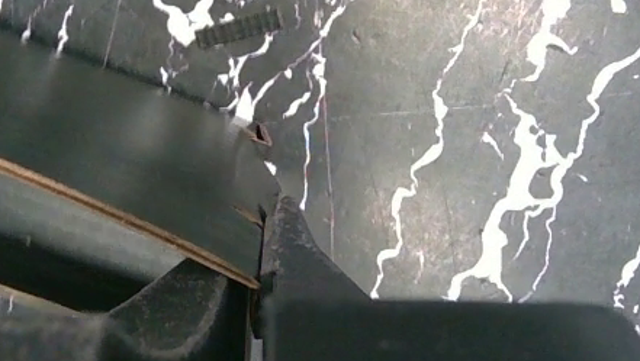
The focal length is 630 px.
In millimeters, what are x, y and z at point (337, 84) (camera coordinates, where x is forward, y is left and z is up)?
(216, -6, 33)

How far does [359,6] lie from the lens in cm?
20.8

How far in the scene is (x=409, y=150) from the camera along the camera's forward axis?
0.735 feet

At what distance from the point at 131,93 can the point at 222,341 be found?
0.473 ft

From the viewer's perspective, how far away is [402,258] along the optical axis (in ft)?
0.78

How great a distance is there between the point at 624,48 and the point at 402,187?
0.290 ft

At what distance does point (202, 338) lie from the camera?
67 mm

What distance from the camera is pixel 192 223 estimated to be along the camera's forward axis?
0.12 meters

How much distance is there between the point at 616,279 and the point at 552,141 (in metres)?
0.06

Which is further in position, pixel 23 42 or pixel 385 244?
pixel 385 244

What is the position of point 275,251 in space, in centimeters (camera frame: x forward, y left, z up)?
(10.7, 0.8, -1.2)

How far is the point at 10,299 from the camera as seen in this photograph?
0.776 ft

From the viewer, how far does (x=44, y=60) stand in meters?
0.19

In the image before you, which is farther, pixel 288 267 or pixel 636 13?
pixel 636 13

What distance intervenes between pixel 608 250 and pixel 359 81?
0.366 ft

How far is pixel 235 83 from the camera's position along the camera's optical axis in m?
0.22

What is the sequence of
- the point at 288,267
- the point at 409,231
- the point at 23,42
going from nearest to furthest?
1. the point at 288,267
2. the point at 23,42
3. the point at 409,231

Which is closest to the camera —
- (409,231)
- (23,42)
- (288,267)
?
(288,267)

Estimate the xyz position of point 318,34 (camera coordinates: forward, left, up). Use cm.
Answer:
(21.1, 0.1, 5.0)

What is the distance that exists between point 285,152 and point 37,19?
0.319 feet

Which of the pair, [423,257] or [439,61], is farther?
[423,257]

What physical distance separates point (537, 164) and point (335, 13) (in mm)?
89

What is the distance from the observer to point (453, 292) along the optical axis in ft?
0.79
